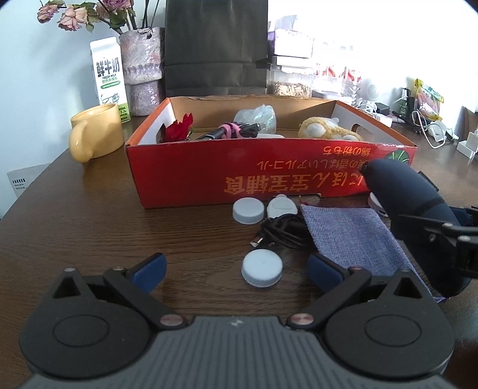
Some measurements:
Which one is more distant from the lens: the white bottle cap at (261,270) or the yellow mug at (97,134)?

The yellow mug.

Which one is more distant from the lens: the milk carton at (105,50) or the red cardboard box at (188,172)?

The milk carton.

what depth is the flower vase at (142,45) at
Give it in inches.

16.2 inches.

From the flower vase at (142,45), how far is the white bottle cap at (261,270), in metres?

0.558 metres.

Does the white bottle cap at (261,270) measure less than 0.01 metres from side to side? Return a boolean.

False

